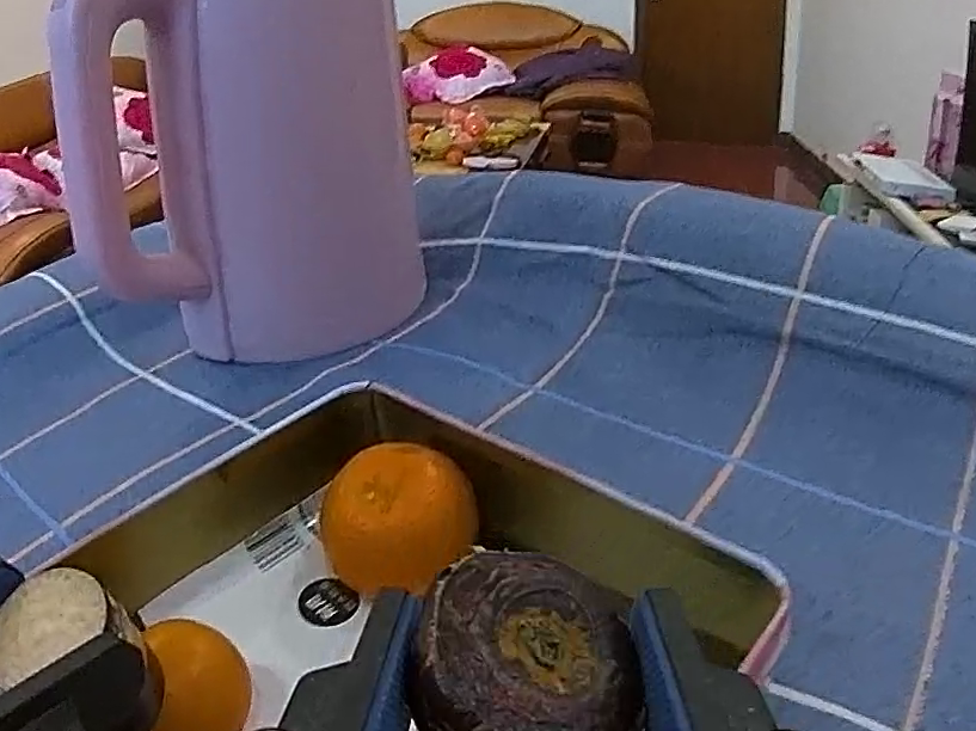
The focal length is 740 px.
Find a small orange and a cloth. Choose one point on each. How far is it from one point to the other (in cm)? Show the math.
Small orange: pixel (401, 510), depth ≈ 19.4 cm
Cloth: pixel (594, 62), depth ≈ 317.3 cm
Difference across the image ≈ 174.6 cm
Depth difference = 317.3 − 19.4 = 297.9 cm
Straight-line distance = √(difference across the image² + depth difference²) = √(174.6² + 297.9²) = 345.3 cm
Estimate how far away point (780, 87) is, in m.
3.80
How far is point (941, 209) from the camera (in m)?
1.63
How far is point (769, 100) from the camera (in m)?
3.85
